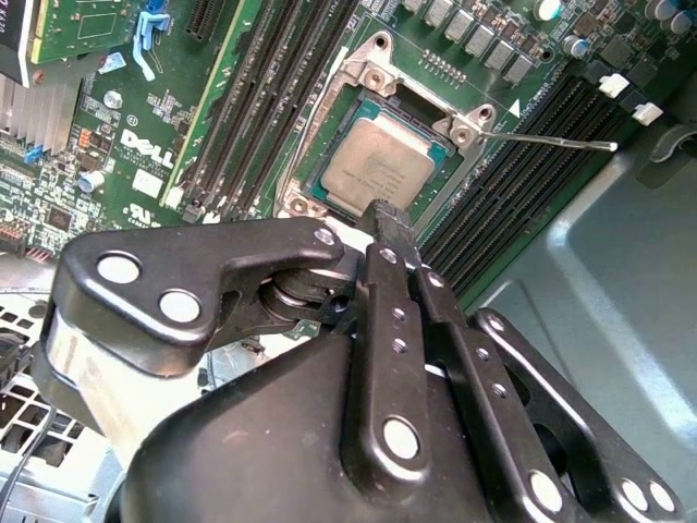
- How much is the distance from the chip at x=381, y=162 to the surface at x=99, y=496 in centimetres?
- 22.8 centimetres
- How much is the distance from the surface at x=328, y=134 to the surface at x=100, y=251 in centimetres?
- 14.3 centimetres
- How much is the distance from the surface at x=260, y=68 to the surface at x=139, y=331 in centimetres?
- 14.8 centimetres
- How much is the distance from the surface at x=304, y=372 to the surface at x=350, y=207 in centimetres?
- 14.2 centimetres
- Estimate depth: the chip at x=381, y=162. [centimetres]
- 19.6 centimetres
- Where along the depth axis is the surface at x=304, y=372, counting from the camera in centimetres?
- 7.6 centimetres
